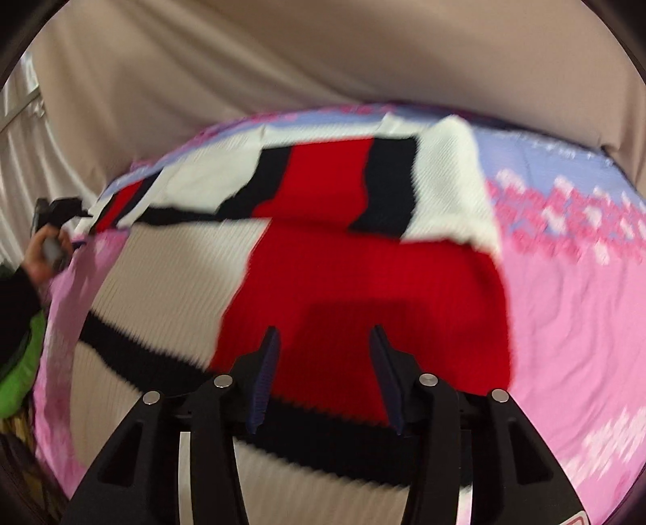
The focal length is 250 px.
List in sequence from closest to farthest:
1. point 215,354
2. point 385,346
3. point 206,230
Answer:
1. point 385,346
2. point 215,354
3. point 206,230

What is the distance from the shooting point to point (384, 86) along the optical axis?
359mm

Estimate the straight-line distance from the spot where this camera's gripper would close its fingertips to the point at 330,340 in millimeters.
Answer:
35

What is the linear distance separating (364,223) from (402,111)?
11.58 inches

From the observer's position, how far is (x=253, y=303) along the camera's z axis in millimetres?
191

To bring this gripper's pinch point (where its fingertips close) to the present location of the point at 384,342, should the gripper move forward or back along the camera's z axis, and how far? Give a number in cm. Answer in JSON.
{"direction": "back", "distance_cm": 2.8}

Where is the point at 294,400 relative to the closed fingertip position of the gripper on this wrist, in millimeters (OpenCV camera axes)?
(-20, 49, 11)

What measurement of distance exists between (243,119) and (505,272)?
57.7 cm

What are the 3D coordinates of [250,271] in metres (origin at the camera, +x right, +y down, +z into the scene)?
(-0.064, 0.004, 0.209)

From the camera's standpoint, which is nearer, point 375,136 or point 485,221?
point 485,221

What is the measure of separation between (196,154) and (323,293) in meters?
0.402

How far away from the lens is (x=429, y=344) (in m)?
0.146

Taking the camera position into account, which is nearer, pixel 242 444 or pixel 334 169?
pixel 242 444

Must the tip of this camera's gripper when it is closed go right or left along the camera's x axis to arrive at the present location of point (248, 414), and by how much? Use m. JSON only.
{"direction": "left", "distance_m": 0.025}

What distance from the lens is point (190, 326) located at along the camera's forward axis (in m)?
0.188

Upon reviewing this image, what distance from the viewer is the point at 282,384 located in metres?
0.148

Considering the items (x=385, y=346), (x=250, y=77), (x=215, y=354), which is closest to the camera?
(x=385, y=346)

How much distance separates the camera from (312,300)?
0.182 meters

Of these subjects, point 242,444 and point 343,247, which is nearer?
point 242,444

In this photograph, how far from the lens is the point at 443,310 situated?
0.158m

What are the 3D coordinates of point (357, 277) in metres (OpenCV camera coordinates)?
(0.026, 0.008, 0.186)

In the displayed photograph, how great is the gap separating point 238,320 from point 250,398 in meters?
0.120

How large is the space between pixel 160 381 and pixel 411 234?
253 mm

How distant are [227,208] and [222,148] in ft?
0.637

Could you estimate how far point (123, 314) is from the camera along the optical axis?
20.9 cm

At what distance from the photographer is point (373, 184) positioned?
0.247 metres

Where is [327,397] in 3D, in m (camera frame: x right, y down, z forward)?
(0.002, 0.082, 0.139)
